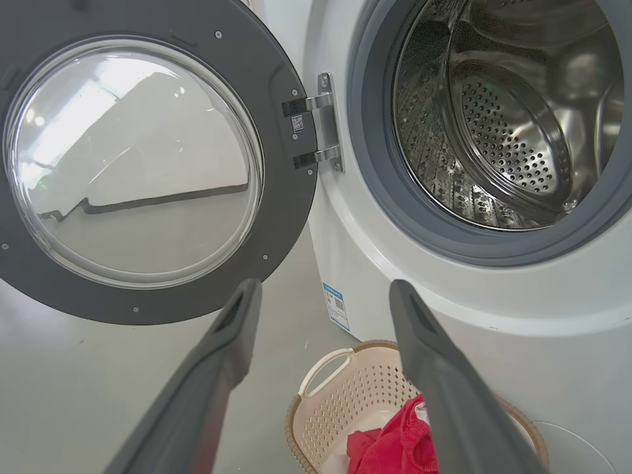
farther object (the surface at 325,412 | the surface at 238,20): surface at 325,412
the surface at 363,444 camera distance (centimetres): 44.5
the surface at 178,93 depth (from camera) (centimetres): 39.7
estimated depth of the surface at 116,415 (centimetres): 64.1
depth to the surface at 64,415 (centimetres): 65.9
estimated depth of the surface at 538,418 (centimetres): 37.6
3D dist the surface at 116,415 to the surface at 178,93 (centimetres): 65.1
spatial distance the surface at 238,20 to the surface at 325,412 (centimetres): 55.0
